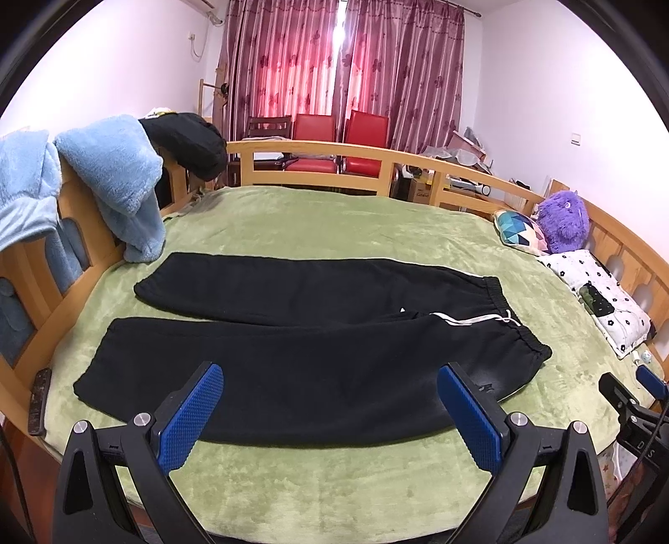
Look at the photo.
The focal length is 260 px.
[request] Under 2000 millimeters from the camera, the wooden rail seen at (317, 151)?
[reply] yep
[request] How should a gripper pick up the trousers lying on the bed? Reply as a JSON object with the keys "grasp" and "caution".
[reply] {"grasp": "pinch the fabric at the waistband", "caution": "avoid catching the drawstring or the bed cover underneath"}
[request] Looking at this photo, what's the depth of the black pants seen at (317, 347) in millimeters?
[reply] 422
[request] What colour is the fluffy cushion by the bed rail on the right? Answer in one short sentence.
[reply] The fluffy cushion is purple.
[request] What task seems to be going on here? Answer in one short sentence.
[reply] A pair of trousers seems to be laid out on the bed for folding.
